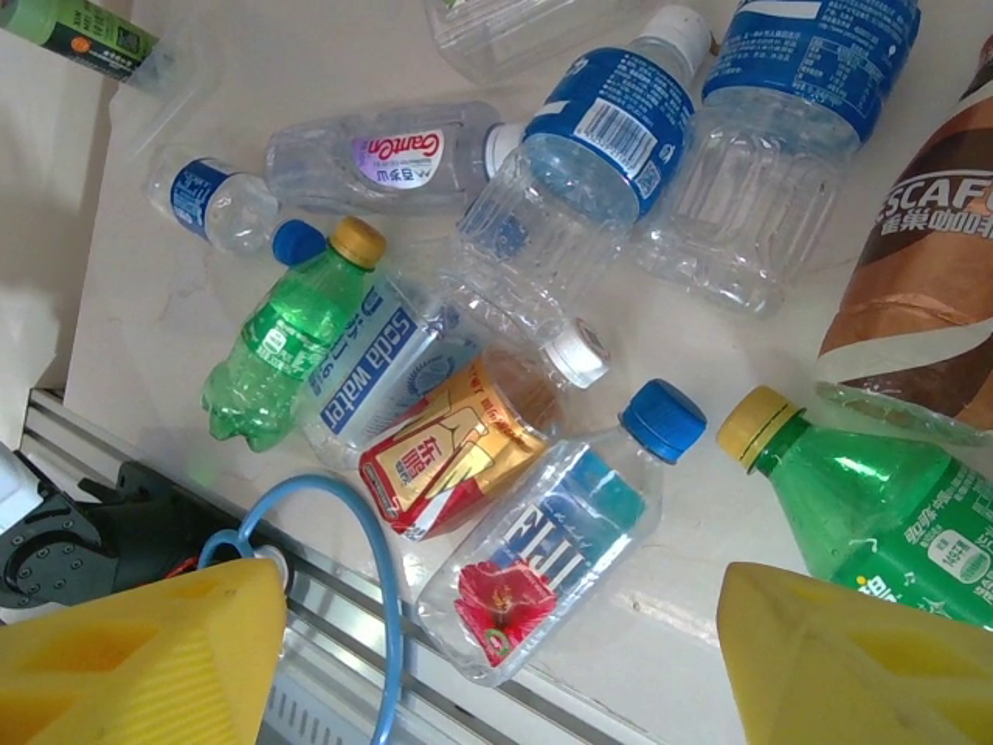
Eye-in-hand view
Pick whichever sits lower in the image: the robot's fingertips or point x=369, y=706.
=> Point x=369, y=706 is lower in the image.
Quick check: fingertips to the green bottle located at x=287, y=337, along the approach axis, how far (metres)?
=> Roughly 0.248 m.
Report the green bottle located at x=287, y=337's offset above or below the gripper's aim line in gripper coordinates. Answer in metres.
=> For the arm to point straight at the green bottle located at x=287, y=337, its up/down shift in the tool frame is 0.066 m down.
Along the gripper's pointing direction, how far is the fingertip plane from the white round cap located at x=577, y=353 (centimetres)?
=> About 17.4 cm, forward only.
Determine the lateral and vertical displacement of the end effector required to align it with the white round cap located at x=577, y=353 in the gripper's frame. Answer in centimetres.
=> Move 3.4 cm to the right and 4.0 cm down.
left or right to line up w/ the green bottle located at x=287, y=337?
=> Pretty sure it's left.
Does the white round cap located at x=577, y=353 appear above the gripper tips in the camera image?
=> Yes.
